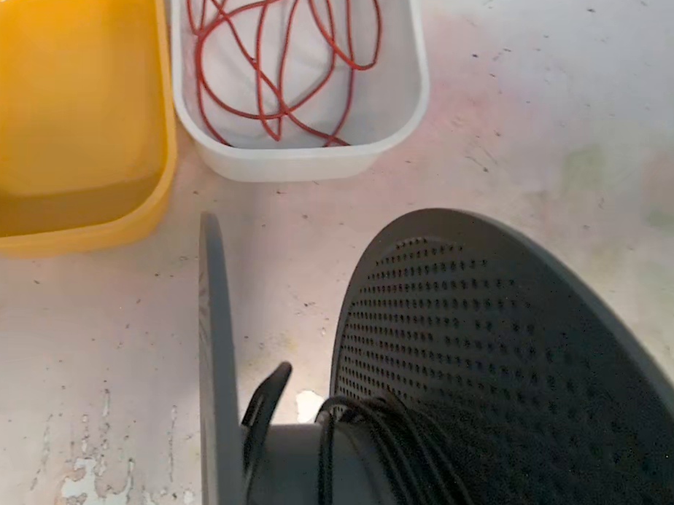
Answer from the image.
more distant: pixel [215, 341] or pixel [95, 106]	Pixel [95, 106].
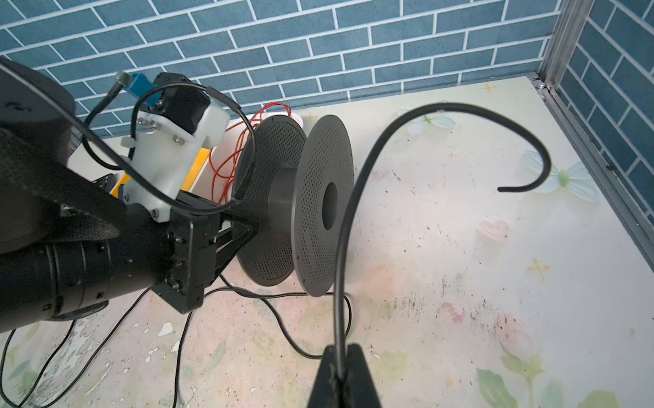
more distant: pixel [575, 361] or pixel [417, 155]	Pixel [417, 155].
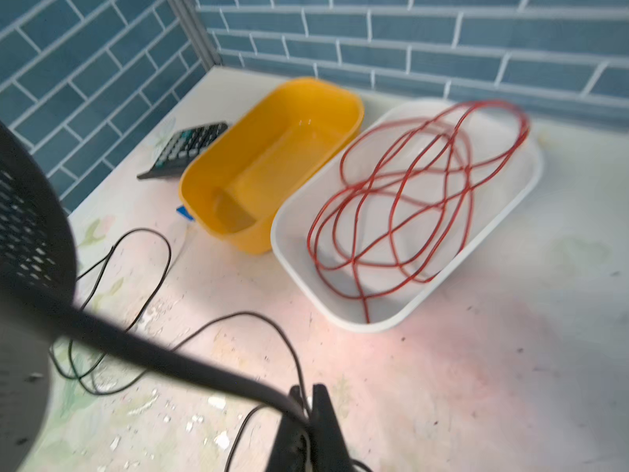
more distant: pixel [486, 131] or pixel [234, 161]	Pixel [234, 161].
